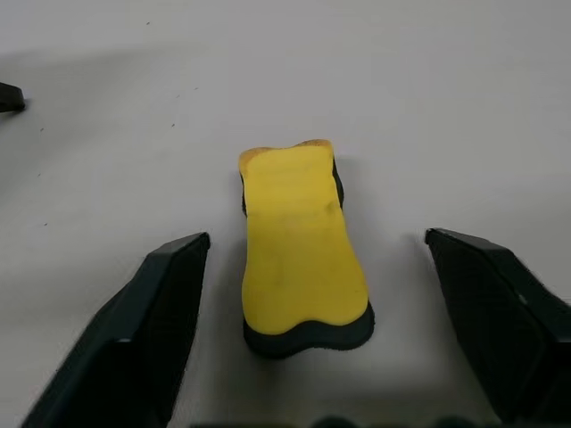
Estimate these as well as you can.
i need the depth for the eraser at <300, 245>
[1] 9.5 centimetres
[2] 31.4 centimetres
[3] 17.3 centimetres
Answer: [1] 9.5 centimetres
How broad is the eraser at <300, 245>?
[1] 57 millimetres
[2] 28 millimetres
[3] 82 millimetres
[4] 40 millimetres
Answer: [2] 28 millimetres
